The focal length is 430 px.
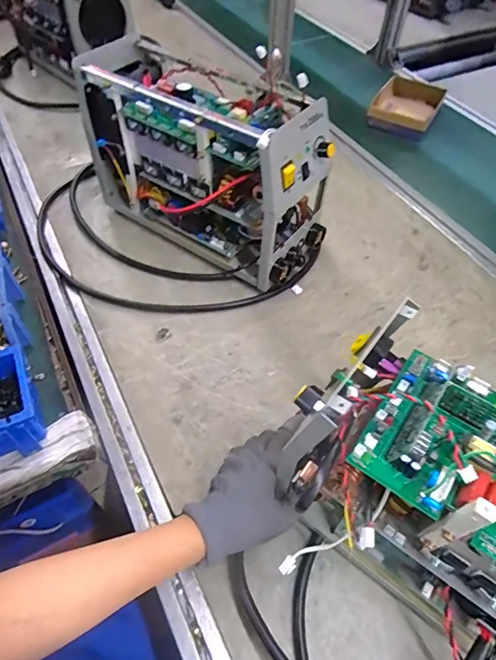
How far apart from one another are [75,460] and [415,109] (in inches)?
41.03

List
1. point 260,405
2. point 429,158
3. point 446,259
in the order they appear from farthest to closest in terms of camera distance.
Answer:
point 429,158 → point 446,259 → point 260,405

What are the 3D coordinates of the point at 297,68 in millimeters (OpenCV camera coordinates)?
(121, -643, 1058)

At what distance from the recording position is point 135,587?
0.368 meters

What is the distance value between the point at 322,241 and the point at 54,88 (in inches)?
33.80

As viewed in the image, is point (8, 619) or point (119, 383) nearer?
point (8, 619)

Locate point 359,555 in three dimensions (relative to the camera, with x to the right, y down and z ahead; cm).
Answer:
(11.0, 22.5, 42.8)

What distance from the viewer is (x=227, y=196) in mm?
606

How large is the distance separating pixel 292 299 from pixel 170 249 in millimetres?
229

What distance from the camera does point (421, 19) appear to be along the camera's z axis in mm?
1398

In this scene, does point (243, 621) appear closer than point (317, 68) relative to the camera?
Yes

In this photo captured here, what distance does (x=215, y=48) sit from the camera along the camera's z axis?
114.5 cm

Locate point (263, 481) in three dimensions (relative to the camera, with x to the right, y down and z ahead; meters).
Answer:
(0.015, 0.147, 0.418)

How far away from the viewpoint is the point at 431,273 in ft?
2.298

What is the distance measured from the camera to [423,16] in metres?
1.391

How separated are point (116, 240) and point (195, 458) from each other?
0.414 m

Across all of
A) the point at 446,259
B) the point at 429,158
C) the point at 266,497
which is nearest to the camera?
the point at 266,497

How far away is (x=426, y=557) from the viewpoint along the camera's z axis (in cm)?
35.5

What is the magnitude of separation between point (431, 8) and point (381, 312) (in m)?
1.318

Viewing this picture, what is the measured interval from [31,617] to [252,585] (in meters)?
0.201

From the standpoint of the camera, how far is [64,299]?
2.158ft

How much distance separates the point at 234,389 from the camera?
0.566 m
